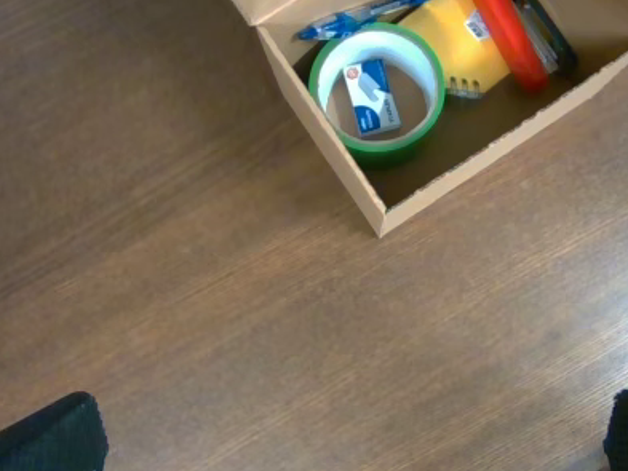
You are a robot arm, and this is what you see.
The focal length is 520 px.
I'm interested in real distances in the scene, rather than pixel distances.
**Question:** Can you estimate how far pixel (x=385, y=332) is from pixel (x=61, y=2)?
**Answer:** Approximately 36.3 cm

**Question:** I need to know which is nearer the camera, pixel (x=61, y=2) or pixel (x=416, y=443).
**Answer:** Pixel (x=416, y=443)

**Question:** Is pixel (x=157, y=275) less than 20 cm out from the lens? Yes or no?
**Answer:** No

**Question:** Say the depth of pixel (x=195, y=300).
**Answer:** Approximately 38.7 cm

**Question:** From where this photo was taken, how far away is pixel (x=385, y=332)?
**Answer:** Approximately 36.8 cm

